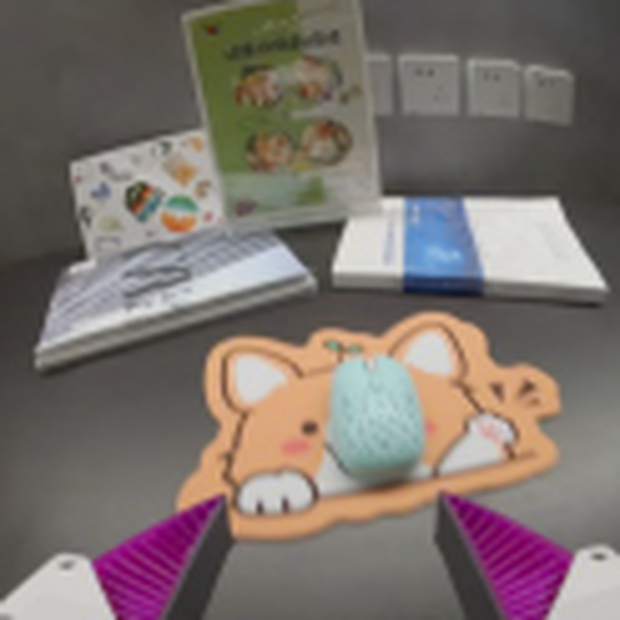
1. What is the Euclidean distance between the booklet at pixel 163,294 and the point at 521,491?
392 mm or so.
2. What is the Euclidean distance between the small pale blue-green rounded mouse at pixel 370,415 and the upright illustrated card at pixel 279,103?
412 mm or so.
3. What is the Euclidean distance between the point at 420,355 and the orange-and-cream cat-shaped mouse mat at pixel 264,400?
134 mm or so.
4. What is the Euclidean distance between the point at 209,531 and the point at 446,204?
555 mm or so.
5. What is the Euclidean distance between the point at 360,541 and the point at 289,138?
469 mm or so.
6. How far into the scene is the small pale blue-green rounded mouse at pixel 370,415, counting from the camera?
260 mm or so.
